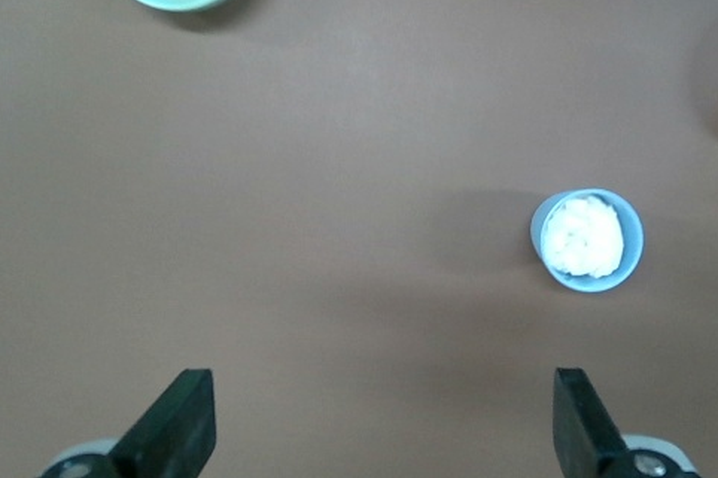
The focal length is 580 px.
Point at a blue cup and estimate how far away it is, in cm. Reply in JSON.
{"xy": [630, 222], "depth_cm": 49.5}
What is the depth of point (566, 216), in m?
0.502
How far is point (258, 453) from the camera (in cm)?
54.4
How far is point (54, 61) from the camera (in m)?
0.543
